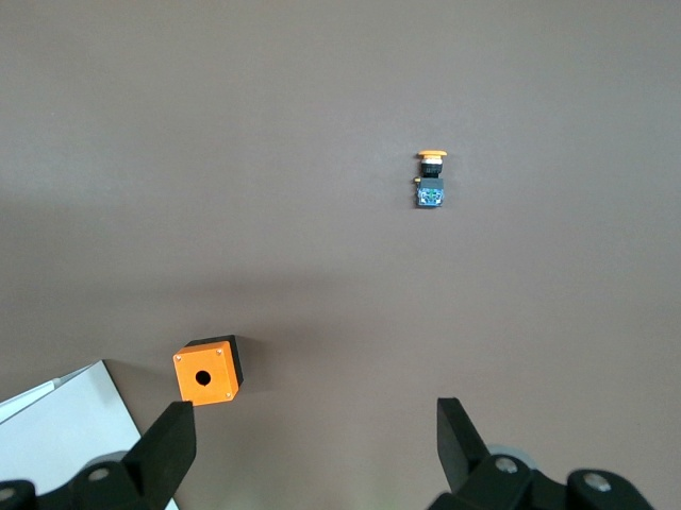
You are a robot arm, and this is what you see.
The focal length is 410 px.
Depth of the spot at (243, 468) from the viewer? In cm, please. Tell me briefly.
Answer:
The distance between the lens and the spot at (243, 468) is 65.5 centimeters.
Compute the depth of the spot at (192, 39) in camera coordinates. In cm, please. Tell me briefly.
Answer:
The range from the camera to the spot at (192, 39) is 57.7 centimeters.
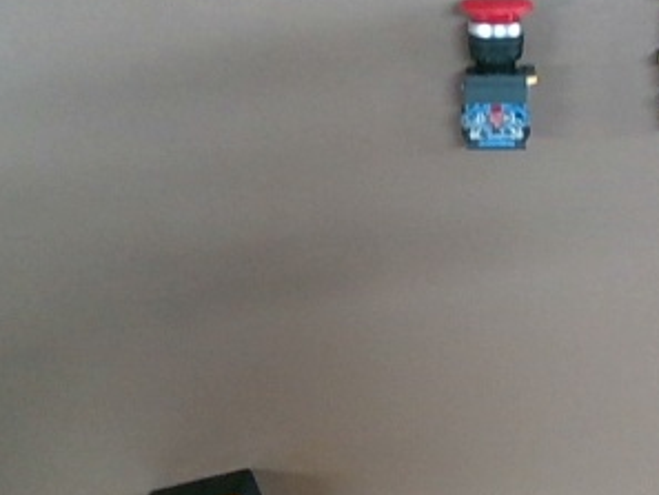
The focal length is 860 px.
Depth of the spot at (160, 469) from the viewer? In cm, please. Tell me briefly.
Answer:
The distance between the lens and the spot at (160, 469) is 57.8 centimeters.
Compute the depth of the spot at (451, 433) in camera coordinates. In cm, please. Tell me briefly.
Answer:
The range from the camera to the spot at (451, 433) is 53.6 centimeters.
